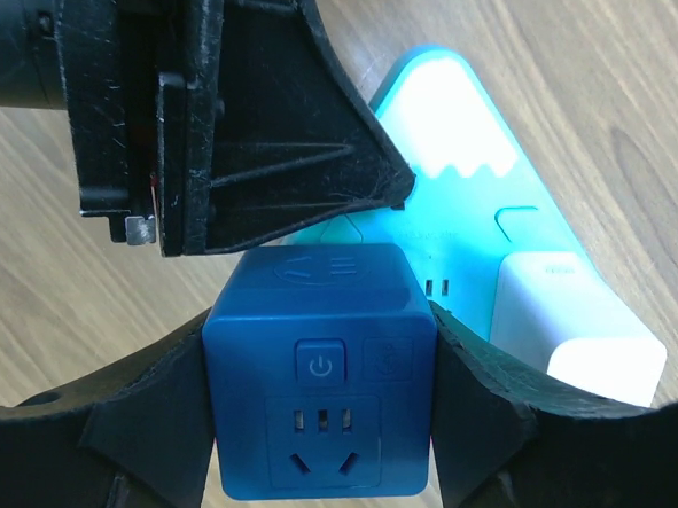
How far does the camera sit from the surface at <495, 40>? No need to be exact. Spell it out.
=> one hundred ninety-five millimetres
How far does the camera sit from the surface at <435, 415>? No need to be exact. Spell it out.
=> one hundred twenty-four millimetres
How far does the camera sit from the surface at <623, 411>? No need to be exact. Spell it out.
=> sixty-three millimetres
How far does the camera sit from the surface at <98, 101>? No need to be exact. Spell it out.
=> eighty-six millimetres
